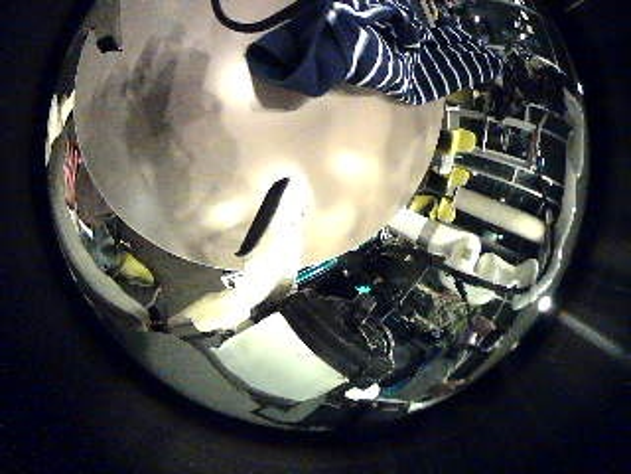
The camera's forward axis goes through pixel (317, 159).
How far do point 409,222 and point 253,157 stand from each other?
0.487 m

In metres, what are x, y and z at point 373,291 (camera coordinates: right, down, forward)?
(0.160, 0.376, 0.320)

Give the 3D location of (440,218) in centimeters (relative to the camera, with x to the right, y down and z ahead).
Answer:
(277.9, 131.8, 261.6)

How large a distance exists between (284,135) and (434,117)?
0.475m

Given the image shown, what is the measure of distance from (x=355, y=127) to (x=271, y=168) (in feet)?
0.415

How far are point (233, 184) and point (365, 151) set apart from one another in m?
0.185

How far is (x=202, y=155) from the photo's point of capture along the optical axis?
11.1 centimetres

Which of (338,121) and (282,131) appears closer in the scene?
(282,131)

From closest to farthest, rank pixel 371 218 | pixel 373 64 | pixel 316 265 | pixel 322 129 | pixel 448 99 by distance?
pixel 373 64
pixel 322 129
pixel 371 218
pixel 316 265
pixel 448 99

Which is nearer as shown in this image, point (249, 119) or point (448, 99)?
point (249, 119)

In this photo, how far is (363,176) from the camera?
0.776 ft

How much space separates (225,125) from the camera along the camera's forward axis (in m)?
0.118

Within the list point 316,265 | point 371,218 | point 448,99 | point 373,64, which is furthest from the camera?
point 448,99

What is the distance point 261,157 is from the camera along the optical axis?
0.143 m

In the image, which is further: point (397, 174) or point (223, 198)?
point (397, 174)

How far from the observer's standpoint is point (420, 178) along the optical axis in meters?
0.399

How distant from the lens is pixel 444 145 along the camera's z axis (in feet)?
7.492

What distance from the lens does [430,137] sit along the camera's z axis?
384 mm

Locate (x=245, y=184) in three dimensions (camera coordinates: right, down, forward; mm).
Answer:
(-72, 25, 139)

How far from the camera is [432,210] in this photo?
84.50 inches

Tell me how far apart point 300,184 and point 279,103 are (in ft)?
0.307

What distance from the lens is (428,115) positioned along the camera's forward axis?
1.145 feet

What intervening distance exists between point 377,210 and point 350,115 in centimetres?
20.6
